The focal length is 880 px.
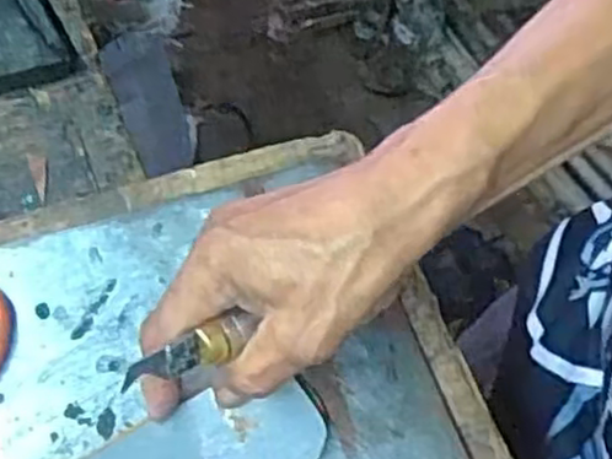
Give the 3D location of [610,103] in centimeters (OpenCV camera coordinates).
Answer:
(11.7, -4.9, 34.6)

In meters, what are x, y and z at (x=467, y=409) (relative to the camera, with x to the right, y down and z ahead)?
(0.074, 0.083, 0.412)

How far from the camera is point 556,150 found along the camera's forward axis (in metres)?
0.349

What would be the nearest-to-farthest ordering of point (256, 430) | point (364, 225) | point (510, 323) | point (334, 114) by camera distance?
point (364, 225) < point (256, 430) < point (510, 323) < point (334, 114)

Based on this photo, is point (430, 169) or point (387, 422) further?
point (387, 422)

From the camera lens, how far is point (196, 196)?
43.9 cm

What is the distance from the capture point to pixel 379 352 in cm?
40.7

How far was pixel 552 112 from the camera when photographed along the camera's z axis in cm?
33.8

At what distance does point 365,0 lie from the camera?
1.672 meters

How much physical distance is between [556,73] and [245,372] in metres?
0.167

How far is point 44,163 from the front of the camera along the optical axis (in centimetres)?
47.9

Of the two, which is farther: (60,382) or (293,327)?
(60,382)

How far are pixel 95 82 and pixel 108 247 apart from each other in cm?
13.8

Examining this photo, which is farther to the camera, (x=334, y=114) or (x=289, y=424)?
(x=334, y=114)

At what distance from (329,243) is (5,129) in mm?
248

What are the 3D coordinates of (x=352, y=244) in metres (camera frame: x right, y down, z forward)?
(0.017, 0.006, 0.328)

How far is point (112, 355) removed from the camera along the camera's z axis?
40.0 cm

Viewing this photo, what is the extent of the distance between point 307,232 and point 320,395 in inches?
3.80

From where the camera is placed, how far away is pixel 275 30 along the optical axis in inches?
65.90

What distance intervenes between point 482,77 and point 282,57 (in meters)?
1.358

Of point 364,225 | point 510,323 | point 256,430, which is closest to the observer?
point 364,225

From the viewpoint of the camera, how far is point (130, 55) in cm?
105.3

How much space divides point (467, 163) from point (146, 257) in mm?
169
